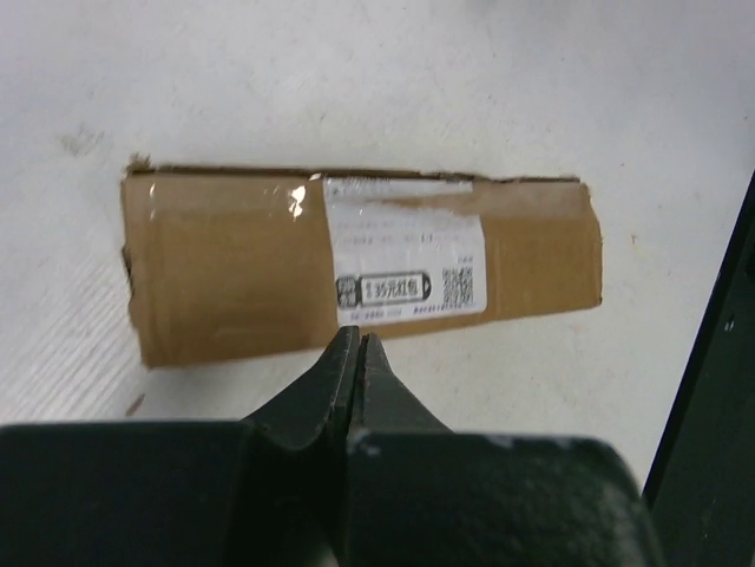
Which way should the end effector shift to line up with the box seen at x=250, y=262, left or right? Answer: left
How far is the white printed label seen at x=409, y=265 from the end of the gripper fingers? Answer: roughly 6.3 centimeters
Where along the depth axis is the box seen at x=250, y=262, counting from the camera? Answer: roughly 17.5 centimeters
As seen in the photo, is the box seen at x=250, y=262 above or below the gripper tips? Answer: above
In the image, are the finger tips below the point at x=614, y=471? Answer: no
